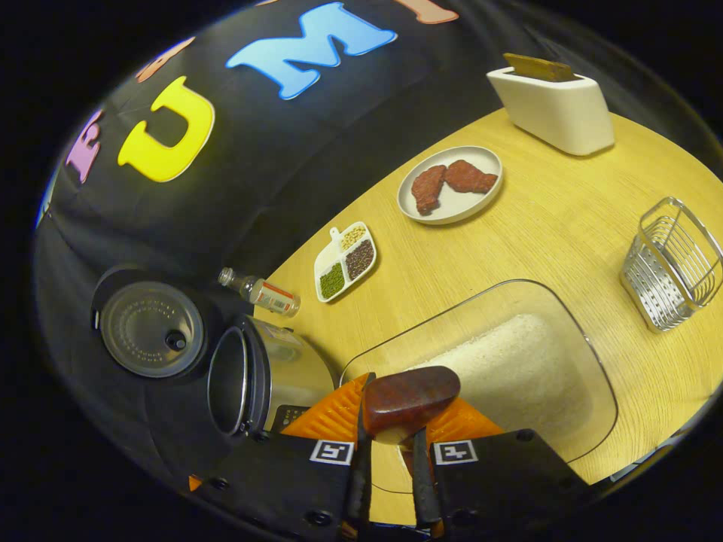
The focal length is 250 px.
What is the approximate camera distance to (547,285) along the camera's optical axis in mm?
210

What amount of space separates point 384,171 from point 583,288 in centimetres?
58.1

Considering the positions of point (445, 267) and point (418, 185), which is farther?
point (418, 185)

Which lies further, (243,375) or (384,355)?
(384,355)

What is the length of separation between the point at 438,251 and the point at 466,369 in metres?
0.197

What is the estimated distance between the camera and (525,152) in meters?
0.306

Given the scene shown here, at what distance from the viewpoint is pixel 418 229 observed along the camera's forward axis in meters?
0.396

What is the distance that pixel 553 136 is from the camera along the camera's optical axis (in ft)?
0.771

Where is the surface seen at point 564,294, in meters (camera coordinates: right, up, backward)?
(0.215, -0.028, -0.190)

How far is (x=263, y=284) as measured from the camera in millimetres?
495

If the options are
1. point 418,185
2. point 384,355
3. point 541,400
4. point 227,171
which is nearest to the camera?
point 541,400

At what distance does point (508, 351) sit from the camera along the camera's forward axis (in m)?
0.200

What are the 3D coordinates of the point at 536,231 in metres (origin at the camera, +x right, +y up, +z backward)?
(0.220, 0.060, -0.245)

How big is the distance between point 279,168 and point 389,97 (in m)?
0.358

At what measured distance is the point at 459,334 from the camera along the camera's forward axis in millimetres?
258

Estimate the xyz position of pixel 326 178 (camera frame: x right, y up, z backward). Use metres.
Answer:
(-0.101, 0.284, -0.614)

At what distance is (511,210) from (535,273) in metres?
0.119

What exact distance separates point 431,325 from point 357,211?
0.383 meters

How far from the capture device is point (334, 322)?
427mm

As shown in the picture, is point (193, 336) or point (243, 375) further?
point (193, 336)

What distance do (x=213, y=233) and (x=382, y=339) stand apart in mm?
630

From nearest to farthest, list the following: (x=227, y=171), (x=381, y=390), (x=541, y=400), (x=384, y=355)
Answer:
1. (x=381, y=390)
2. (x=541, y=400)
3. (x=384, y=355)
4. (x=227, y=171)

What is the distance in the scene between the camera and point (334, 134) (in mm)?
525
